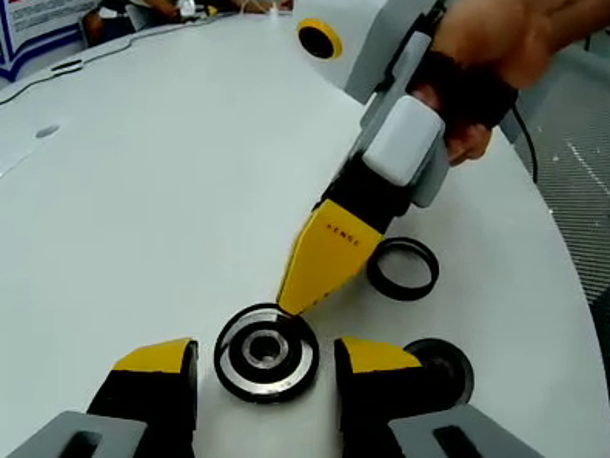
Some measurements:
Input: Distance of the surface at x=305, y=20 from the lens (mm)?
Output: 146 millimeters
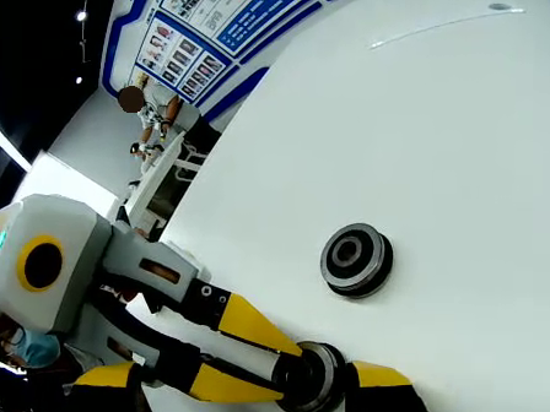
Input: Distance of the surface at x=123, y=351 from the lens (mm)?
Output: 108 millimeters
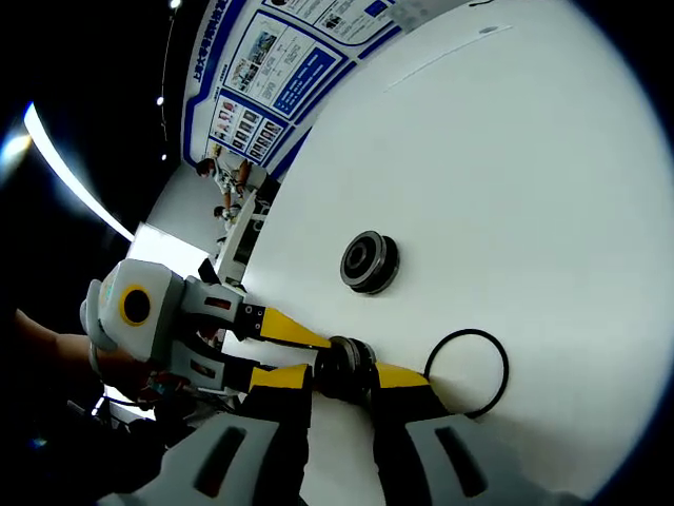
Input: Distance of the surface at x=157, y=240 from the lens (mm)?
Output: 3090 millimeters
